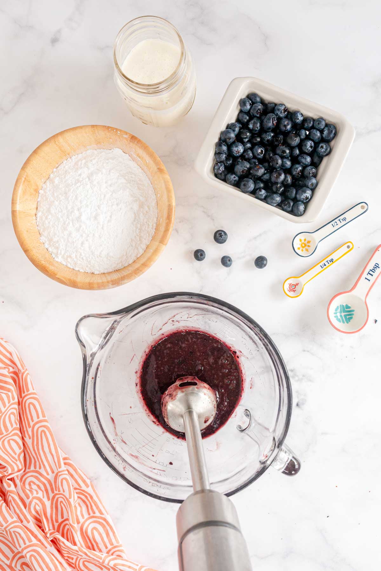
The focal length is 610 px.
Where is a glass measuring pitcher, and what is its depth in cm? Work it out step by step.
Pixel: (149, 438)
Endpoints: (77, 338), (298, 460)
Size in pixels = √((298 - 77)² + (460 - 338)²) = 252 px
Physical size ≈ 24.5 cm
Depth = focal length × physical size / size in pixels = 610 × 24.5 / 252 = 59.3 cm
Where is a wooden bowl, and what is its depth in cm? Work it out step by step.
Pixel: (43, 172)
Endpoints: (17, 239), (160, 161)
Size in pixels = √((160 - 17)² + (239 - 161)²) = 163 px
Physical size ≈ 15.8 cm
Depth = focal length × physical size / size in pixels = 610 × 15.8 / 163 = 59.1 cm
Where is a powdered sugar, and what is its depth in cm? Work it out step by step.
Pixel: (96, 211)
Endpoints: (69, 266), (125, 153)
Size in pixels = √((125 - 69)² + (266 - 153)²) = 126 px
Physical size ≈ 12.5 cm
Depth = focal length × physical size / size in pixels = 610 × 12.5 / 126 = 60.5 cm
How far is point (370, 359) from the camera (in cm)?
65.6
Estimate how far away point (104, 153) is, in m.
0.608
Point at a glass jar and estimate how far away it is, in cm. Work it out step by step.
Pixel: (163, 91)
Endpoints: (139, 18), (170, 124)
Size in pixels = √((170 - 139)² + (124 - 18)²) = 110 px
Physical size ≈ 10.7 cm
Depth = focal length × physical size / size in pixels = 610 × 10.7 / 110 = 59.3 cm
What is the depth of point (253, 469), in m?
0.575
